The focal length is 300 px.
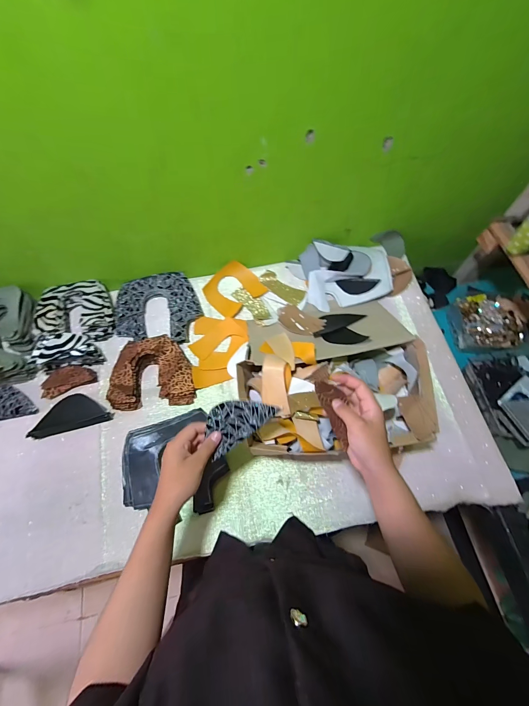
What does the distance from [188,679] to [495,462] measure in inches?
24.14

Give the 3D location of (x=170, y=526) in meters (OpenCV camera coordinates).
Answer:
(-0.118, 0.217, 0.382)

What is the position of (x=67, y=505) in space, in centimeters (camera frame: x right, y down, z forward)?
(-37.6, 29.0, 58.1)

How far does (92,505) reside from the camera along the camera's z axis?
57.5 centimetres

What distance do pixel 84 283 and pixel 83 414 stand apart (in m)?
0.305

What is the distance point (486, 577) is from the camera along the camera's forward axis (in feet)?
3.197

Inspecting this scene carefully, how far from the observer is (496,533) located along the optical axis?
0.668 meters

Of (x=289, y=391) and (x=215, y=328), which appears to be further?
(x=215, y=328)

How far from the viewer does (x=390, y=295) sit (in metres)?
0.747

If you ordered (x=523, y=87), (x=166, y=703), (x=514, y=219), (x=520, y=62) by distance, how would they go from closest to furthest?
(x=166, y=703)
(x=520, y=62)
(x=523, y=87)
(x=514, y=219)

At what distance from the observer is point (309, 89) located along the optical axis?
461 mm

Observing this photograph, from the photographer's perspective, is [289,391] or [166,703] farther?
[289,391]

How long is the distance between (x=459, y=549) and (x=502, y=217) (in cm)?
116.6

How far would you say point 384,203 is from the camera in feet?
2.285

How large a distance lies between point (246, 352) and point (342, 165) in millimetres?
410

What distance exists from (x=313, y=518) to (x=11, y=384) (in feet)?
2.268

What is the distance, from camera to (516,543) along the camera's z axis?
0.641m

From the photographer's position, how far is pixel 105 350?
0.719 metres

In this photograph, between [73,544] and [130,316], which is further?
[130,316]

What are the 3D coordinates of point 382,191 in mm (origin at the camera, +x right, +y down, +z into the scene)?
(255, -348, 660)

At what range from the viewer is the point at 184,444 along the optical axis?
1.359 feet

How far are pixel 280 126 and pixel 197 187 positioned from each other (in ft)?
0.576

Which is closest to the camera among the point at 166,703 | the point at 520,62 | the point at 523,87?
the point at 166,703
